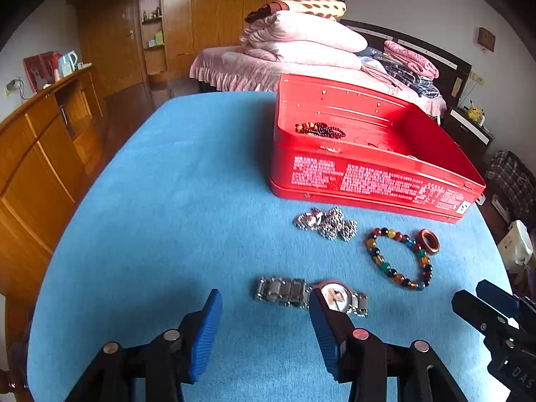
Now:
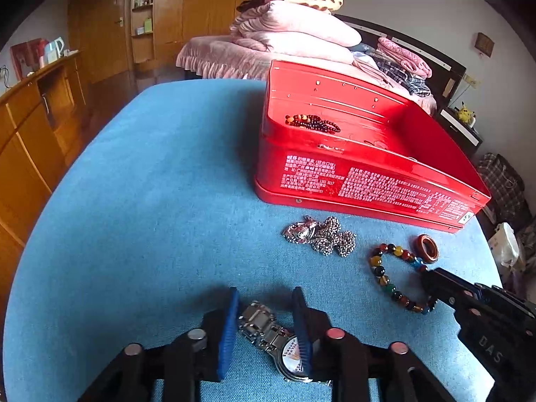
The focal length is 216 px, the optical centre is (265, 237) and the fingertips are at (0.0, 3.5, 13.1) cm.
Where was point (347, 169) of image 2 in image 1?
[345, 165]
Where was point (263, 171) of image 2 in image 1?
[276, 171]
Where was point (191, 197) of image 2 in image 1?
[215, 195]
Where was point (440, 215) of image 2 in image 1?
[437, 205]
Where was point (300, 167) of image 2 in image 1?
[306, 166]
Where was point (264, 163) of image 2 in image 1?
[276, 164]
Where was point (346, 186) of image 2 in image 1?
[346, 181]
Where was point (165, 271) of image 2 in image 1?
[194, 256]
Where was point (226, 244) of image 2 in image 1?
[247, 231]
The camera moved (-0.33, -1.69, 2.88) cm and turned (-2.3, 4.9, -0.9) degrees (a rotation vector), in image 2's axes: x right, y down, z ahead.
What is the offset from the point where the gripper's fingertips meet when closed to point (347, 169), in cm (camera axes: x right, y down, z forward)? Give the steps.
Same point in image 1: (345, 165)
Lens distortion: small
Corrected for the turn = (345, 165) rotated by (2.3, -4.9, 0.9) degrees = (327, 158)
Shift in x = 327 - 347 = -20 px
Pixels from centre = 327 - 265 = 62 px
Depth = (focal length × move right - pixels from centre × move ahead) / shift = (216 × (-0.33) - 62 × 2.88) / (-20) = (-71.28 - 178.56) / (-20) = -249.84 / (-20) = 12.5 cm
Right of the camera ≈ 5.2 cm
Down from the camera ≈ -4.4 cm
Offset = (right, down, depth) - fingertips = (5.2, -4.4, 12.5) - (0.0, 3.5, 13.1) = (5.2, -7.9, -0.6) cm
Would the fingertips close on that exact spot? no
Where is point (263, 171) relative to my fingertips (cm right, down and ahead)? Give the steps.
Same point in image 1: (276, 171)
Lens distortion: small
Corrected for the turn = (276, 171) rotated by (2.3, -4.9, 0.9) degrees = (259, 161)
Shift in y = 161 - 171 = -10 px
Pixels from centre = 161 - 237 = -76 px
Depth = (focal length × move down - pixels from centre × move ahead) / shift = (216 × (-1.69) - (-76) × 2.88) / (-10) = (-365.04 - (-218.88)) / (-10) = -146.16 / (-10) = 14.6 cm
Right of the camera = (x - centre x) × depth / focal length = (263 - 265) × 14.6 / 216 = -0.1 cm
Down from the camera = (y - centre y) × depth / focal length = (171 - 237) × 14.6 / 216 = -4.5 cm
Offset = (right, down, depth) - fingertips = (-0.1, -4.5, 14.6) - (0.0, 3.5, 13.1) = (-0.1, -8.0, 1.5) cm
Would the fingertips close on that exact spot? no
